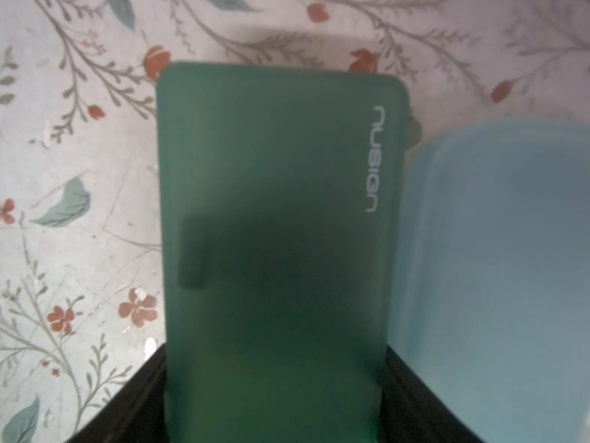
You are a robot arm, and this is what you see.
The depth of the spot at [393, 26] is 9.3 cm.
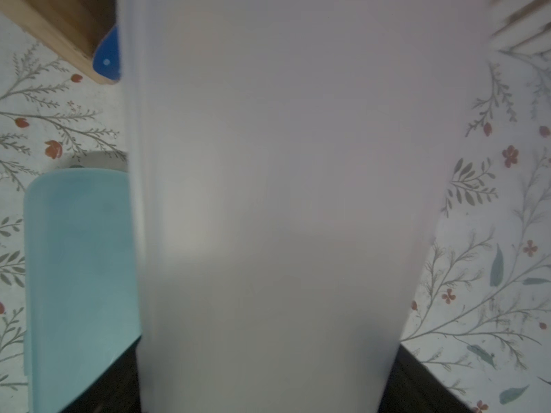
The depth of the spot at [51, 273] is 14.8 cm.
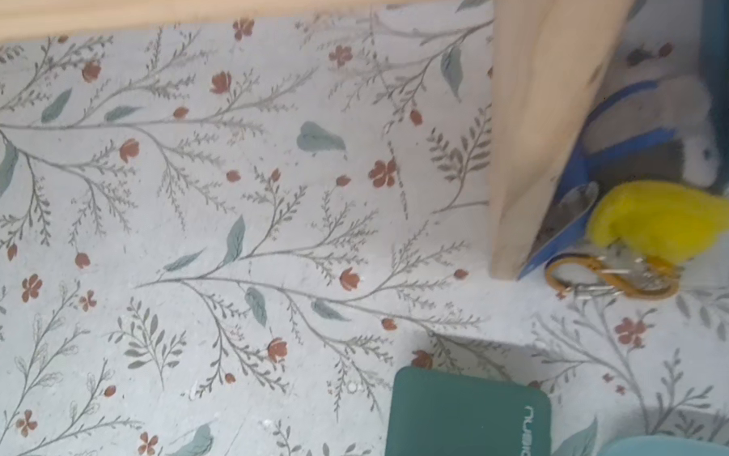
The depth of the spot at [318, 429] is 27.6 cm.
